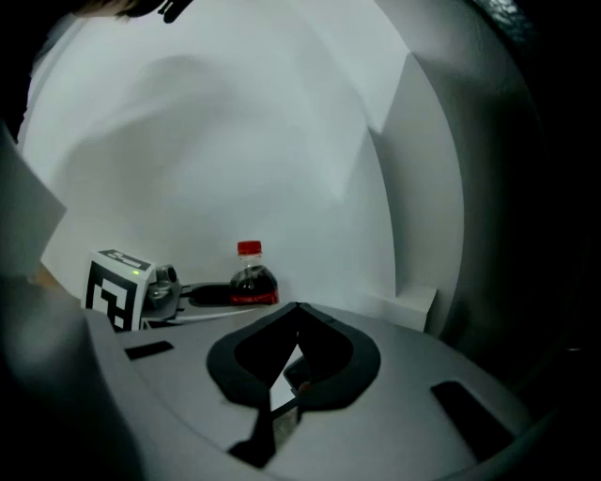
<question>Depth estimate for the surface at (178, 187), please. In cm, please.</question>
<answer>The camera's distance to the surface at (178, 187) comes out to 21.9 centimetres.</answer>
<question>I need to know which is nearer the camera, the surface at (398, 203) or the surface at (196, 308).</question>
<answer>Of the surface at (398, 203) and the surface at (196, 308), the lower depth value goes to the surface at (196, 308).</answer>
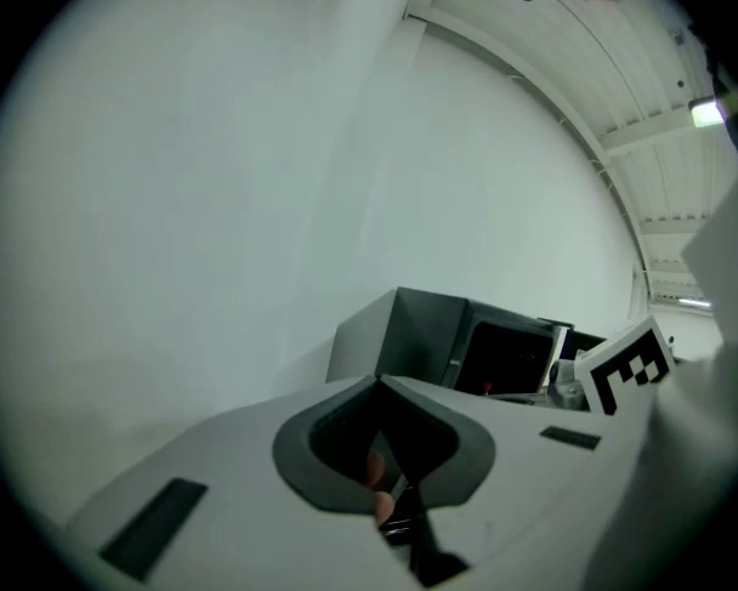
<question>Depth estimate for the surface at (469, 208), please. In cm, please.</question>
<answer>The camera's distance to the surface at (469, 208) comes out to 63.1 centimetres.</answer>
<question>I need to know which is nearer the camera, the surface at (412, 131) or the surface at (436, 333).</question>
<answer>Of the surface at (412, 131) and the surface at (436, 333), the lower depth value goes to the surface at (436, 333).</answer>
